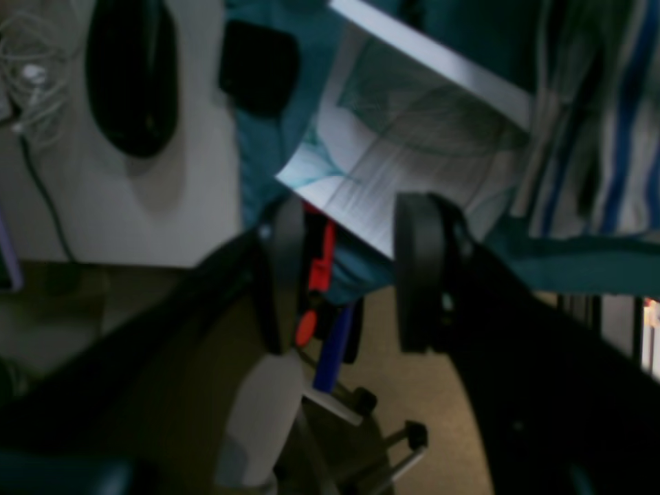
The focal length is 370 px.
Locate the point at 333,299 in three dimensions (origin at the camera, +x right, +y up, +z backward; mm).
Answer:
(3, -36, -256)

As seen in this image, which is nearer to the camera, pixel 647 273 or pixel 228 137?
pixel 647 273

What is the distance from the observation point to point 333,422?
1.23m

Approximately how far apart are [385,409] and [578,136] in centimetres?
114.2

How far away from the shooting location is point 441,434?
41.77 inches

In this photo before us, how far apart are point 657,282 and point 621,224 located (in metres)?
0.06

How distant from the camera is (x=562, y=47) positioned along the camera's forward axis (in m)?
0.14

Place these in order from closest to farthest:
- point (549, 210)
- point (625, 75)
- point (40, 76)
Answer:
point (625, 75) → point (549, 210) → point (40, 76)

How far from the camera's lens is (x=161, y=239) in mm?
317

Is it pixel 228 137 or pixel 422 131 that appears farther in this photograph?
pixel 228 137

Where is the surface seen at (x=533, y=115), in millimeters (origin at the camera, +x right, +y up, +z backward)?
(87, 57, -154)

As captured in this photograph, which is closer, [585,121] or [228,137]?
[585,121]

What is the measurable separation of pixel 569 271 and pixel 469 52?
0.388 ft

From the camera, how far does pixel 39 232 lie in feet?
1.36

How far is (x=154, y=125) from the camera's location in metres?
0.27

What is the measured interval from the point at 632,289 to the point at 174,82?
30.3 centimetres

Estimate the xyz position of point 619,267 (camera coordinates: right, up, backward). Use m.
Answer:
(0.137, -0.010, -0.165)

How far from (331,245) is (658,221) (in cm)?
16.2

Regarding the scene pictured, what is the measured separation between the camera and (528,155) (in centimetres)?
16.1

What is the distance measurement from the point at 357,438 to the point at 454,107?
122.5 cm

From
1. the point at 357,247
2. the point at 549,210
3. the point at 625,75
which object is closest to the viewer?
the point at 625,75

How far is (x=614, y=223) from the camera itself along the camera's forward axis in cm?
13.3

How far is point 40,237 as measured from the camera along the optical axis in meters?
0.42
